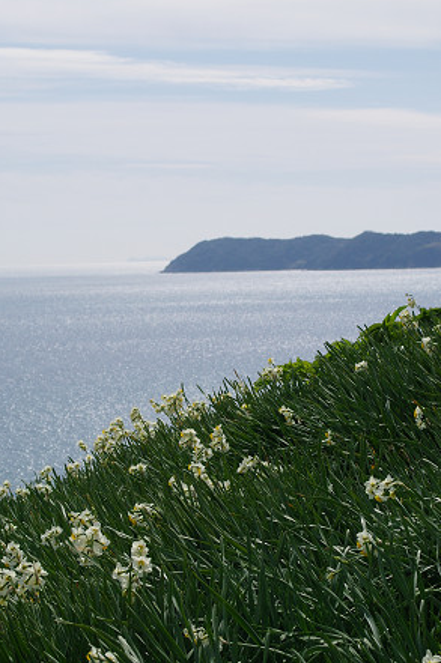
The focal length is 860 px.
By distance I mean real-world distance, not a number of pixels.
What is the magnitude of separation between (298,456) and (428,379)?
133 cm

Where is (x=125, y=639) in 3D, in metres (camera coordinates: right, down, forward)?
(-0.39, 1.28, 3.54)

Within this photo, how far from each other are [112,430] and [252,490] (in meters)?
3.92

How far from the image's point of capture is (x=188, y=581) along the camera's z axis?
4.01 meters

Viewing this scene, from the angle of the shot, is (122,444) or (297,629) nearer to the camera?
(297,629)

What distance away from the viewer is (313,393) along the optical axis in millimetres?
7697

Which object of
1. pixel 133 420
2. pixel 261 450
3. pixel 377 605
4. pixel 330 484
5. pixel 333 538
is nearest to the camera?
pixel 377 605

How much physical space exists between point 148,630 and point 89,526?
1.26m

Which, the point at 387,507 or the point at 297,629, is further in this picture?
the point at 387,507

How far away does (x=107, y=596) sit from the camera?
399 cm

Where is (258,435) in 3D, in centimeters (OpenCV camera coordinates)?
(33, 90, 739)

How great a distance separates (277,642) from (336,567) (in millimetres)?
574

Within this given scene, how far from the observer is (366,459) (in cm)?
580

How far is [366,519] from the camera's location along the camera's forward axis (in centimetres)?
444

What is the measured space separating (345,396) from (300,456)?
1.34 m

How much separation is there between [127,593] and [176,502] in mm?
1518

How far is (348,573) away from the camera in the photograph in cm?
372

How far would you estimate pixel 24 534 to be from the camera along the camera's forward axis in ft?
20.8

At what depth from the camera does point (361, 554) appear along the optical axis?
4.00m

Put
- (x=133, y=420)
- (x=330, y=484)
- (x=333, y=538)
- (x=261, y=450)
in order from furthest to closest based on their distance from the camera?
1. (x=133, y=420)
2. (x=261, y=450)
3. (x=330, y=484)
4. (x=333, y=538)

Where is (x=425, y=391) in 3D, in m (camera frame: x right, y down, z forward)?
(1.56, 0.46, 6.46)

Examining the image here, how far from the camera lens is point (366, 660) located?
10.1 ft
